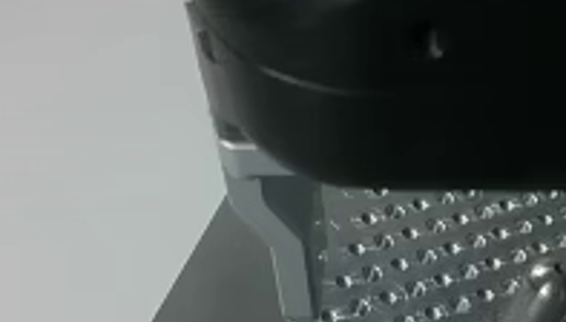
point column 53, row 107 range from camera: 44.6cm
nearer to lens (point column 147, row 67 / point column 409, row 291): point column 409, row 291
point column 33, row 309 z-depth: 34.4cm
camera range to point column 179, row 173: 42.4cm
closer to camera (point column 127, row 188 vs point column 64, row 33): point column 127, row 188
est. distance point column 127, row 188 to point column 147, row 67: 9.9cm
